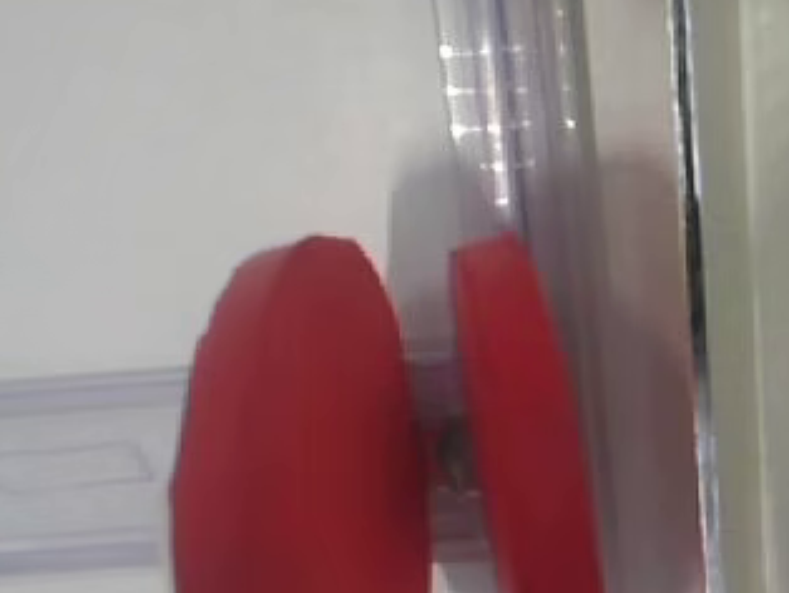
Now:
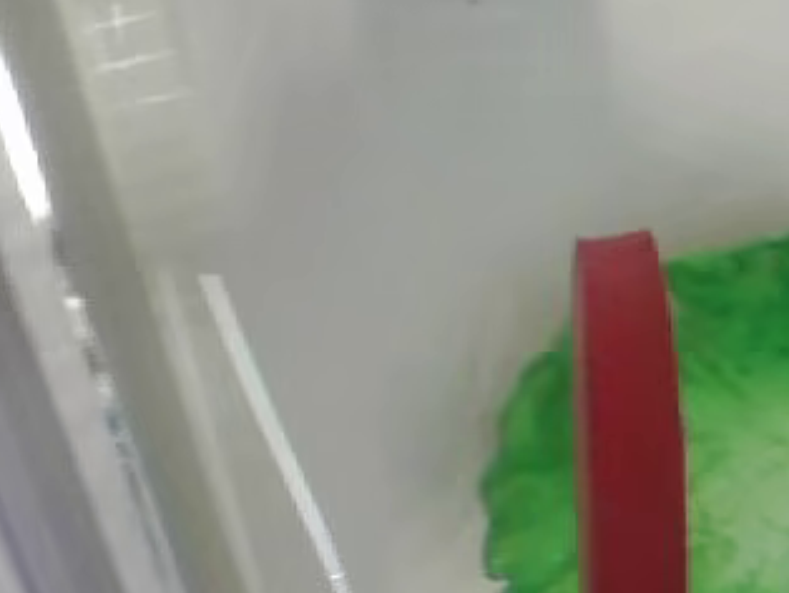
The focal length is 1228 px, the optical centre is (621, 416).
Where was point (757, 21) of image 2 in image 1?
out of view
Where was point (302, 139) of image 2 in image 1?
out of view
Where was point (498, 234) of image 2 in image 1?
out of view
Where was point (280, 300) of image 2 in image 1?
out of view
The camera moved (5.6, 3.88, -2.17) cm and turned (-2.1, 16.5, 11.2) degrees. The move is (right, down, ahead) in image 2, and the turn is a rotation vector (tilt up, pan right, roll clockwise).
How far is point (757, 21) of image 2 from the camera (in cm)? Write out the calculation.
Same point in image 1: out of view, so can't triangulate
Estimated depth: about 24.7 cm
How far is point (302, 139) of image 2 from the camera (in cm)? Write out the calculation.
Same point in image 1: out of view, so can't triangulate
Estimated depth: about 23.3 cm
